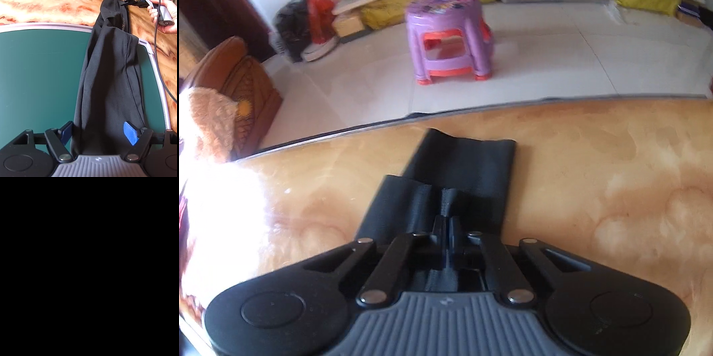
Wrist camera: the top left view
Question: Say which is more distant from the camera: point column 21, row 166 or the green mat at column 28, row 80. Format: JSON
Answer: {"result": "green mat at column 28, row 80"}

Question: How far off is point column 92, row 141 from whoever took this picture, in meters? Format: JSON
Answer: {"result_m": 0.155}

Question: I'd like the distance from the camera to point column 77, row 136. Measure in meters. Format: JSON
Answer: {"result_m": 0.146}

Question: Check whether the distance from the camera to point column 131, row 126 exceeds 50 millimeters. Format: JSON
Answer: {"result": true}

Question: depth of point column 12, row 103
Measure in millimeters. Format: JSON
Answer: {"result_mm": 144}

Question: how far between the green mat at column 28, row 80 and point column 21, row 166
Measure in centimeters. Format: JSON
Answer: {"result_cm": 14.1}

